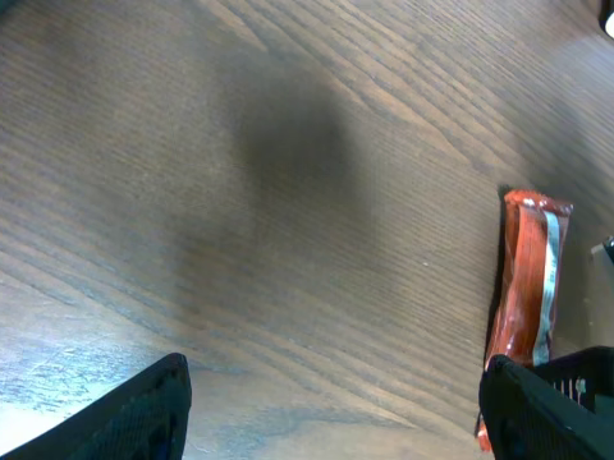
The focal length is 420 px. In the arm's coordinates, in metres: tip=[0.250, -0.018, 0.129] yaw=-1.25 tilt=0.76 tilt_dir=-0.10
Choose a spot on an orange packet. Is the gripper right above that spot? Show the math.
Orange packet: pixel (536, 229)
Going straight down, the gripper lands at: (234, 346)
Gap right in the picture ≈ 0.200 m
Gap up in the picture ≈ 0.078 m
Picture right, in the arm's axes = (cos(yaw), sin(yaw)) = (cos(-1.25), sin(-1.25)) = (0.315, -0.949)
Picture up, in the arm's axes = (-sin(yaw), cos(yaw)) = (0.949, 0.315)
Move = gap right × picture right + gap up × picture up = 0.200 × (0.315, -0.949) + 0.078 × (0.949, 0.315) = (0.137, -0.165) m
Goal = tip + move = (0.250, -0.018) + (0.137, -0.165) = (0.387, -0.183) m
Length of the move = √(0.137² + (-0.165)²) = 0.214 m
Lined up (within 0.02 m)? 0.214 ≥ 0.02, so no
